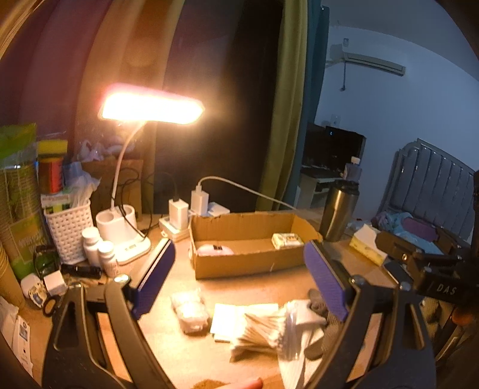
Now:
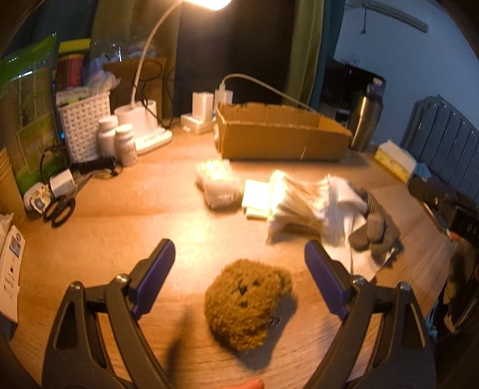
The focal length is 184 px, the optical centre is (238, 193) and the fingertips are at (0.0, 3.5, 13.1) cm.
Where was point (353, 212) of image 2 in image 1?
[312, 327]
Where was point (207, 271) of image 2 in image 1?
[183, 381]
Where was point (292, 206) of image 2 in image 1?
[250, 338]
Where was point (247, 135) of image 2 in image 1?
[217, 262]
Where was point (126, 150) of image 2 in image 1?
[110, 266]
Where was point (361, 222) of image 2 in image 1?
[320, 334]
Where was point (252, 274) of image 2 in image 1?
out of view
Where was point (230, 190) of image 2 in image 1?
[199, 322]
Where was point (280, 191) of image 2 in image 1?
[240, 327]
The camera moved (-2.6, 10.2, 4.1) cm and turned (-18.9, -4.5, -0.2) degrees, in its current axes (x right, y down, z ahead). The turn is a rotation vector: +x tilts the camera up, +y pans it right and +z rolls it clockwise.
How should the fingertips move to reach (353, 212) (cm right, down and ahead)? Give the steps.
Match in image 1: (312, 327)
Lens distortion: too large to triangulate
Estimated depth ≈ 21.3 cm
Right of the camera ≈ 15.6 cm
Down from the camera ≈ 2.5 cm
Offset = (right, down, depth) - fingertips = (15.6, 2.5, 21.3) - (0.0, 3.5, 13.1) = (15.6, -1.0, 8.2) cm
Between the fingers? no
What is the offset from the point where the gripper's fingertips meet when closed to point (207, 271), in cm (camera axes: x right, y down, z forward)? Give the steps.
Match in image 1: (183, 381)
Lens distortion: too large to triangulate
Estimated depth ≈ 15.2 cm
Right of the camera ≈ -2.8 cm
Down from the camera ≈ 7.0 cm
Offset = (right, down, depth) - fingertips = (-2.8, 7.0, 15.2) - (0.0, 3.5, 13.1) = (-2.8, 3.5, 2.1) cm
Between the fingers? no
